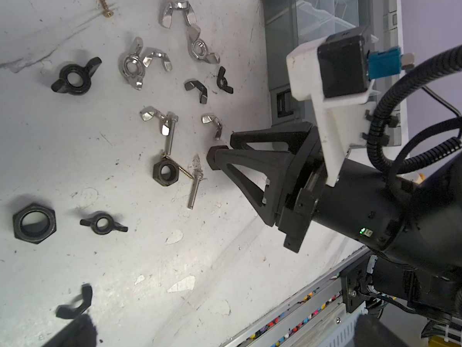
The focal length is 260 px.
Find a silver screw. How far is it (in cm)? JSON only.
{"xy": [197, 171], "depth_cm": 26.7}
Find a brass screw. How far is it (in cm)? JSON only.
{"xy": [107, 12], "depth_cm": 21.2}
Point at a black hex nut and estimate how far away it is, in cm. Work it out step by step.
Position in the image: (32, 236)
Edges: (33, 203), (35, 243)
Span in pixels = √((35 − 33)² + (243 − 203)²) = 40 px
True span ≈ 2.5 cm
Distance = focal length × true span / span in pixels = 260 × 2.5 / 40 = 16.2 cm
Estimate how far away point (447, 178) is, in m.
0.136
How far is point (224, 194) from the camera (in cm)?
28.7
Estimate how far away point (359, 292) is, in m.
0.450
